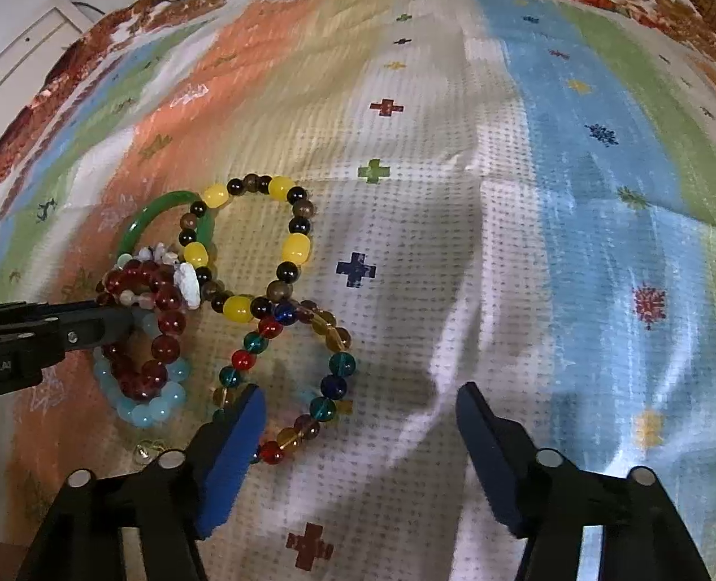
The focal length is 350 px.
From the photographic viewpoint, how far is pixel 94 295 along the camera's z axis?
178 mm

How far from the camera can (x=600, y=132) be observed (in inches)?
6.50

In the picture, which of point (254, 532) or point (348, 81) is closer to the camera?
point (254, 532)

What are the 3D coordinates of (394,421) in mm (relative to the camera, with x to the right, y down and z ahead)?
(13, 48, 120)

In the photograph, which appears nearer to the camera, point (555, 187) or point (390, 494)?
point (390, 494)

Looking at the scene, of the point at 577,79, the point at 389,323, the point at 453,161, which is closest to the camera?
the point at 389,323

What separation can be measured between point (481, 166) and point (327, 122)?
0.319 feet

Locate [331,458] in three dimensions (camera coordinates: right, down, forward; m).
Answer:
(-0.010, 0.062, 0.118)

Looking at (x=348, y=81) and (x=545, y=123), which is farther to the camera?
(x=348, y=81)

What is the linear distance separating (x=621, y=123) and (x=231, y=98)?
0.972ft

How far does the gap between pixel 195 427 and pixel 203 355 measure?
0.034 m

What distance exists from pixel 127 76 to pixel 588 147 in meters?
0.567

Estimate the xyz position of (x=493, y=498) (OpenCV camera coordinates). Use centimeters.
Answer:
(3.4, 5.2, 7.1)

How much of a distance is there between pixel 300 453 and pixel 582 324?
125mm

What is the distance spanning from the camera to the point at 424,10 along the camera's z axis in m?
0.273

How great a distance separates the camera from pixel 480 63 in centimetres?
20.7

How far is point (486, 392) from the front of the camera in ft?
0.389

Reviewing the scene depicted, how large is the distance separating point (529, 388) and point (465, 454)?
3.5cm

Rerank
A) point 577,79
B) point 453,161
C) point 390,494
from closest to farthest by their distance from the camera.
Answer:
1. point 390,494
2. point 453,161
3. point 577,79

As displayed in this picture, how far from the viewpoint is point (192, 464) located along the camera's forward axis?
0.069m

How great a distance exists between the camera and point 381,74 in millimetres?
216

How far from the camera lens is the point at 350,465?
11.6 centimetres

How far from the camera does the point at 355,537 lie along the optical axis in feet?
0.335
